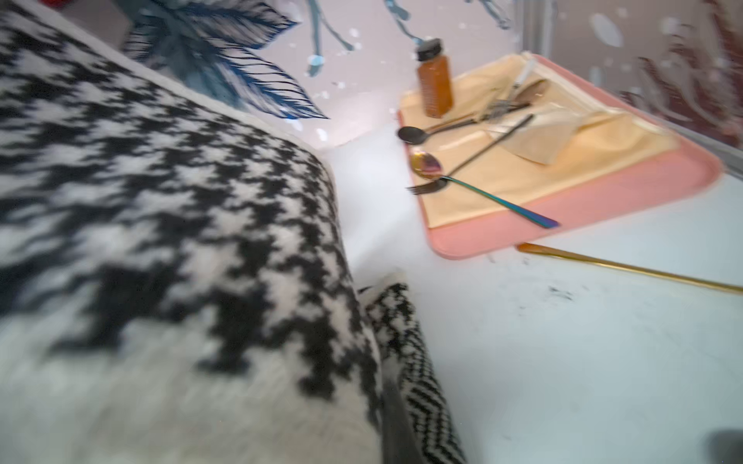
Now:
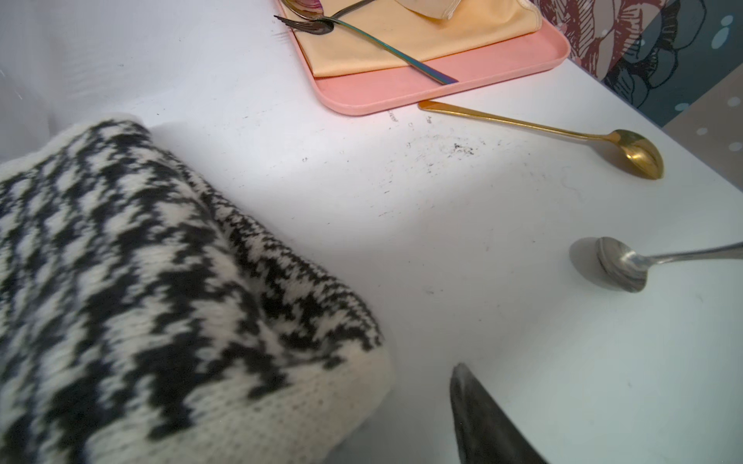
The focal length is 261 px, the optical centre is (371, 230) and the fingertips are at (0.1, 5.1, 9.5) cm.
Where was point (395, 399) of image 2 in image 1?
out of view
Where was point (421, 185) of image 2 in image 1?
[510, 328]
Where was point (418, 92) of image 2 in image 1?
[515, 236]
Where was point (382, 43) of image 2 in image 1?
[485, 192]
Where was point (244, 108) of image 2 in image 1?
[380, 255]
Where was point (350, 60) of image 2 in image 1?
[456, 213]
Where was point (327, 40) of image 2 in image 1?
[442, 196]
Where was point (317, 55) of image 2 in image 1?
[432, 210]
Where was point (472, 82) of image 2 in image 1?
[578, 221]
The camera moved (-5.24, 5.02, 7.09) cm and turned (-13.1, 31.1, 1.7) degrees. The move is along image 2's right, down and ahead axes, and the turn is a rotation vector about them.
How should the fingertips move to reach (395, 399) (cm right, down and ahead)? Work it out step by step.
Match in image 1: out of view, so can't triangulate
Depth by eye ~ 13.2 cm
Right of the camera ~ 1.2 cm
Down from the camera ~ 8.0 cm
Offset = (right, down, depth) - fingertips = (1.2, 8.0, 13.2) - (0.1, 5.1, 9.5) = (1.1, 2.9, 3.7) cm
Is that point where the fingertips would close? no
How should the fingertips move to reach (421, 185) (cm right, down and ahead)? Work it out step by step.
Match in image 1: (510, 328)
Lens distortion: small, but non-square pixels can throw off triangulation
Depth by eye ~ 19.2 cm
Right of the camera ~ 3.7 cm
Down from the camera ~ -3.1 cm
Offset = (right, down, depth) - fingertips = (3.7, -3.1, 19.2) - (0.1, 5.1, 9.5) = (3.6, -8.2, 9.7) cm
Is that point where the fingertips would close? no
